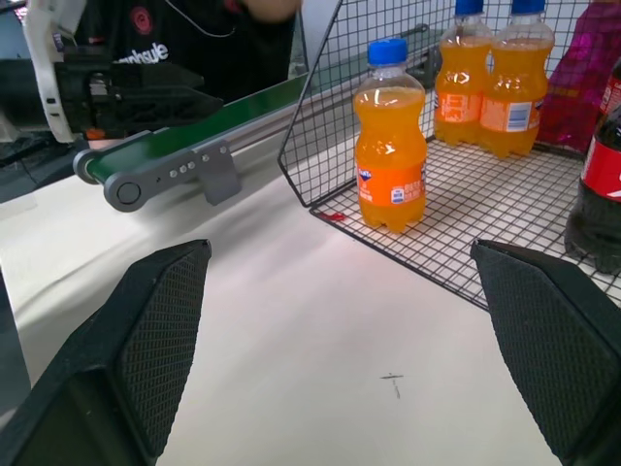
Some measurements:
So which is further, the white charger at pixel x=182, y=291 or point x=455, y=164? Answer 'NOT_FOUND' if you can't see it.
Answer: NOT_FOUND
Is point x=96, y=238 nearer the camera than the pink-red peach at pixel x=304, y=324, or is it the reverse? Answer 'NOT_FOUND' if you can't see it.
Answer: NOT_FOUND
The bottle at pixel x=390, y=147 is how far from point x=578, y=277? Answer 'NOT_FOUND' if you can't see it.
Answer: 25.2 centimetres
